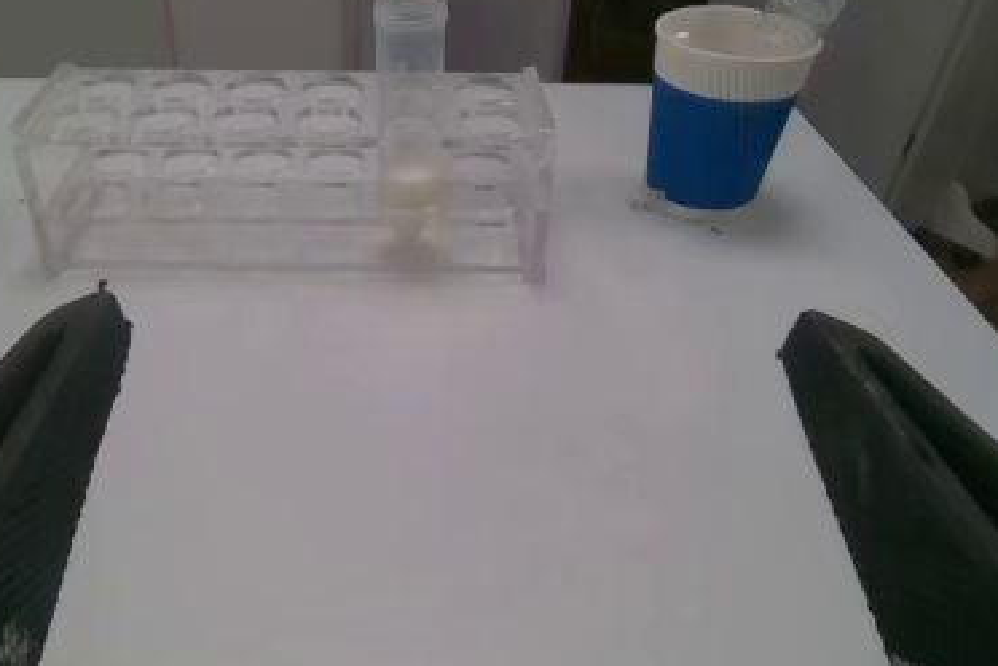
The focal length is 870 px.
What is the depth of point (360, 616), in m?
0.273
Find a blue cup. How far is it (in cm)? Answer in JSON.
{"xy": [739, 52], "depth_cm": 43.6}
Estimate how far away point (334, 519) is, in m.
0.302
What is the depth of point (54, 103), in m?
0.404
